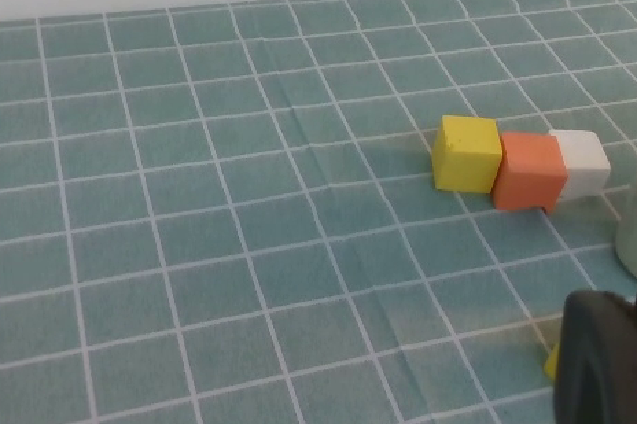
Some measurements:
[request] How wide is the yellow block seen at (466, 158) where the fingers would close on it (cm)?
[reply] 4.3cm
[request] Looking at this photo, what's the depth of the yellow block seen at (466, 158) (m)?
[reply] 0.518m
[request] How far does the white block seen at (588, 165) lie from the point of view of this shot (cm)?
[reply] 52.9cm
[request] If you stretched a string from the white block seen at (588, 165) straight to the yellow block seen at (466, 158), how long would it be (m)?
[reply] 0.080m
